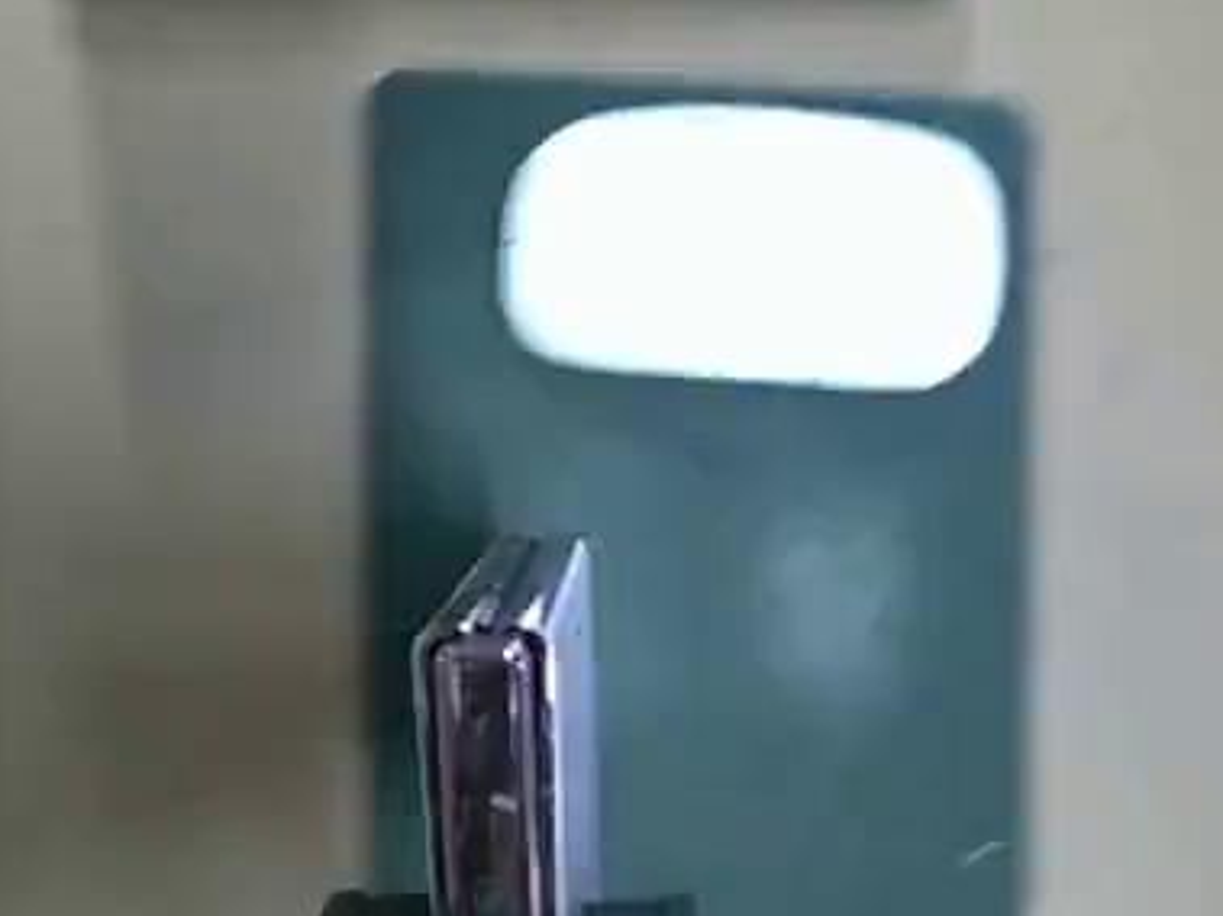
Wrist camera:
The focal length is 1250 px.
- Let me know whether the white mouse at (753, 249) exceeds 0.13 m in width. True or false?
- False
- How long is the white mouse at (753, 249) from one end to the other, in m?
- ~0.118 m
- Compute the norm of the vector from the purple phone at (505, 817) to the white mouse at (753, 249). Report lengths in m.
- ~0.191 m
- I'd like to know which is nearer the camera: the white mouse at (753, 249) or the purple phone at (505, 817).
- The purple phone
